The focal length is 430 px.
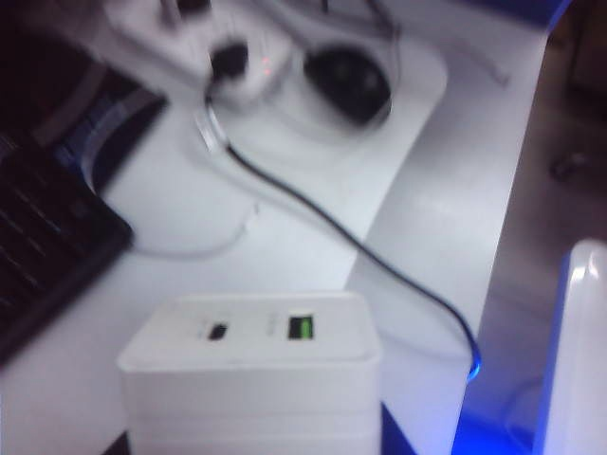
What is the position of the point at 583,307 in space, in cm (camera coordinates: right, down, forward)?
(28.2, 8.2, 44.8)

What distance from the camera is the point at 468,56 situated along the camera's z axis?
1.885 feet

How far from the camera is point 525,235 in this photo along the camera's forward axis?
1.463 metres

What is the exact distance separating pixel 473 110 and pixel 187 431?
1.786 feet

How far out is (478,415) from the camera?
3.903 ft

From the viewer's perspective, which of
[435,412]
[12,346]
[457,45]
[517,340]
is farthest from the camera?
[517,340]

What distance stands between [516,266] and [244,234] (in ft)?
4.106

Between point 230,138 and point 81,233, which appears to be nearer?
point 81,233

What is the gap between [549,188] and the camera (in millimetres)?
1562

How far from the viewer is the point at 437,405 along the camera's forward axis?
390 mm

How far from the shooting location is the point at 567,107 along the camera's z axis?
1.751m

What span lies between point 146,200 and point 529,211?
4.710 feet

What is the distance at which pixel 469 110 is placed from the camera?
1.758ft

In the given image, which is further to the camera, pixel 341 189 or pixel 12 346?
pixel 341 189

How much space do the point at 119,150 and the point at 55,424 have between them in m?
0.238

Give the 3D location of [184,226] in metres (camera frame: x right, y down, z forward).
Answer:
(-0.117, -0.002, 0.396)

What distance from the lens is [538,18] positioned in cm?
60.4

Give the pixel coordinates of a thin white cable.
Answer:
(194, 252)
